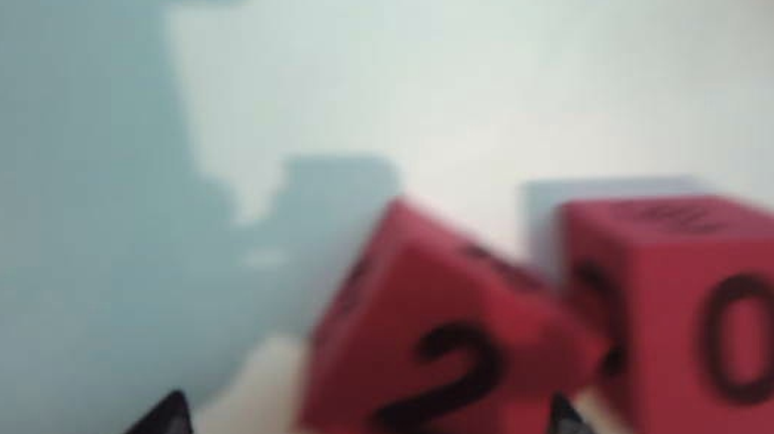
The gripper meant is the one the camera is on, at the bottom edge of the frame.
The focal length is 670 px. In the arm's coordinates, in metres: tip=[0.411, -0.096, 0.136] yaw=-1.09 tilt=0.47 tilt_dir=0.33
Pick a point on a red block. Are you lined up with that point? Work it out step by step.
Red block: at (713, 292)
Spot straight below the gripper: (370, 320)
Error right in the picture: about 0.075 m
Error up in the picture: about 0.007 m
Picture right, in the arm's axes = (cos(yaw), sin(yaw)) = (cos(-1.09), sin(-1.09)) = (0.462, -0.887)
Picture up, in the arm's axes = (-sin(yaw), cos(yaw)) = (0.887, 0.462)
Move = error right * picture right + error up * picture up = 0.075 * (0.462, -0.887) + 0.007 * (0.887, 0.462) = (0.041, -0.063) m
Goal = tip + move = (0.411, -0.096) + (0.041, -0.063) = (0.452, -0.159) m
Distance to move = sqrt(0.041^2 + (-0.063)^2) = 0.075 m
Lined up (within 0.02 m)? 0.075 >= 0.02, so no
